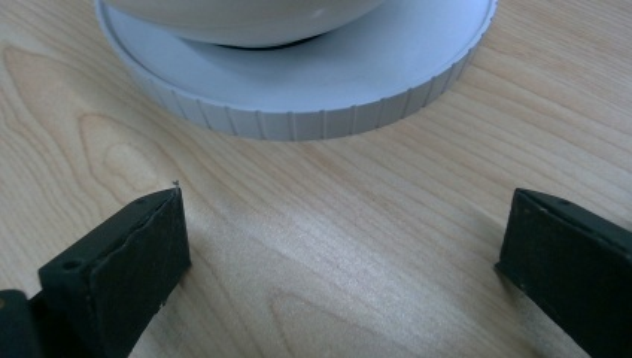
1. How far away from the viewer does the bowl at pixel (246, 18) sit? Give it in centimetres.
Around 8.1 centimetres.
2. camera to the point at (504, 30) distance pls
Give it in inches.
It's roughly 5.5 inches from the lens.
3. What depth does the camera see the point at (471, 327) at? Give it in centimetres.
Roughly 8.6 centimetres from the viewpoint.
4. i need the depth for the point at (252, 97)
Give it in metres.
Roughly 0.107 metres.
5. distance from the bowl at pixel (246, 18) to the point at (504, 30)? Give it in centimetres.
11.7 centimetres
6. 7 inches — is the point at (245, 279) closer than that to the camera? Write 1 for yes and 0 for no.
1
